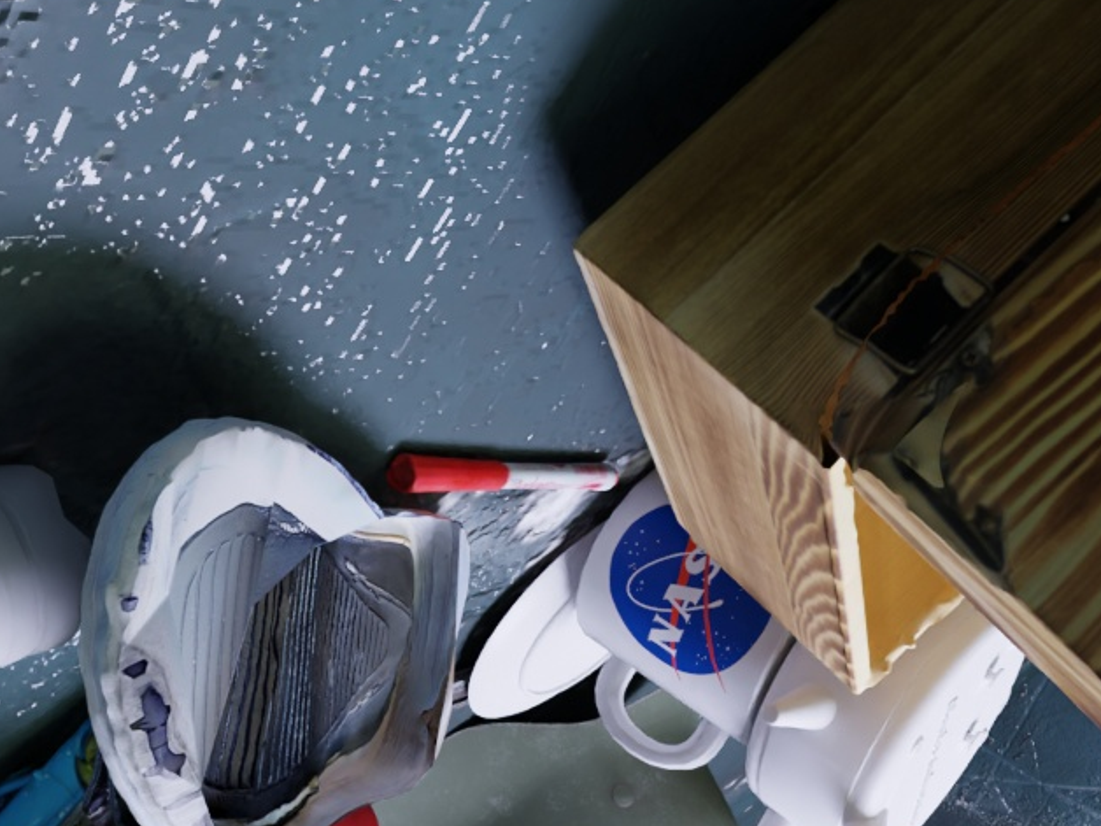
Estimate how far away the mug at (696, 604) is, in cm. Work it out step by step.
Edge pixels: (590, 545), (747, 733)
Physical span parallel to the image plane ≈ 10.2 cm
Apparent span = √((747 − 590)² + (733 − 545)²) = 245 px
Focal length ≈ 1610 px
Depth = focal length × physical span ÷ apparent span = 1610 × 10.2 ÷ 245 = 67.0 cm
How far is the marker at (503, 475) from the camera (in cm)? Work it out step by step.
Edge pixels: (386, 473), (616, 483)
Physical span parallel to the image plane ≈ 8.1 cm
Apparent span = √((616 − 386)² + (483 − 473)²) = 230 px
Depth = focal length × physical span ÷ apparent span = 1610 × 8.1 ÷ 230 = 56.7 cm
